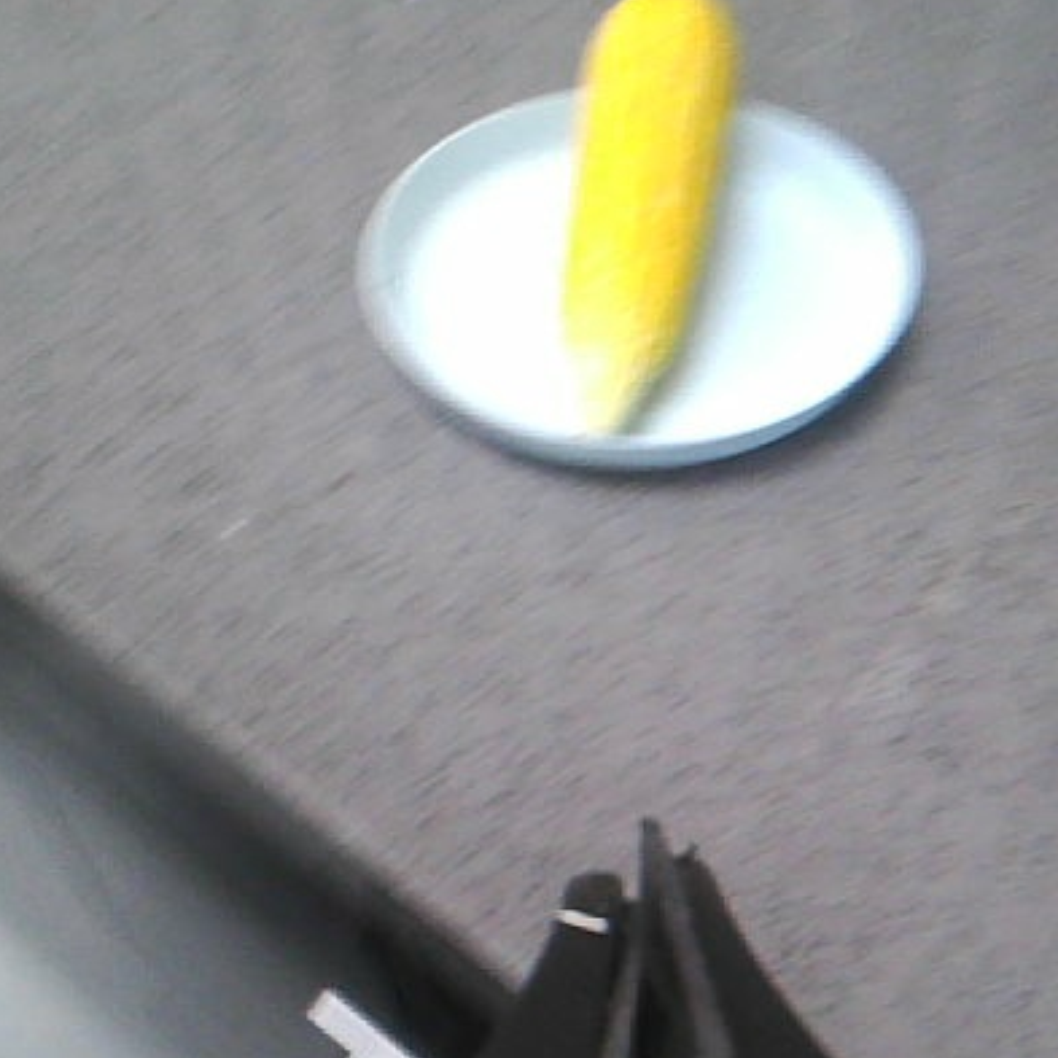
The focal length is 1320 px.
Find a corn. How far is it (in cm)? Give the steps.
Position in the image: (663, 52)
Edge pixels: (573, 201), (712, 221)
Size in the image = sqrt((712 - 573)^2 + (221 - 201)^2) = 140 px
Actual size ≈ 4.6 cm
Depth = focal length * actual size / size in the image = 1320 * 4.6 / 140 = 43.4 cm
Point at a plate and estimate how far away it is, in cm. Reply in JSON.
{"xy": [811, 281], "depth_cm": 47.1}
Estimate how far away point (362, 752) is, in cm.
35.2
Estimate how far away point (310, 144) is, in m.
0.517
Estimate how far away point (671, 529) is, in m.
0.404
